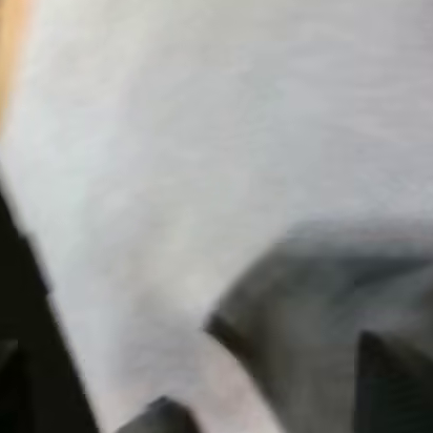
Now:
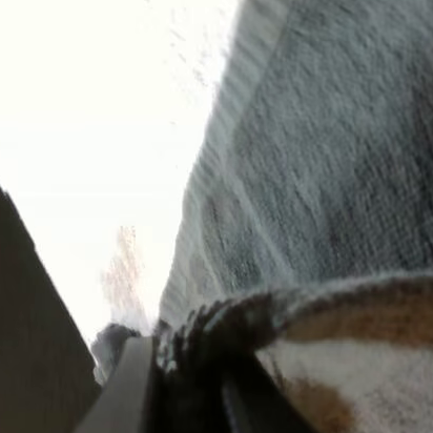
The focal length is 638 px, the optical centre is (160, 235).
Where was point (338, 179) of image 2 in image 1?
out of view
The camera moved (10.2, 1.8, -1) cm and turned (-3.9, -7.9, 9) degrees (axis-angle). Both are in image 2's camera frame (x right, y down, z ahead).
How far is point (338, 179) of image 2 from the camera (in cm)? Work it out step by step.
Same point in image 1: out of view, so can't triangulate
Estimated depth ≈ 18.1 cm
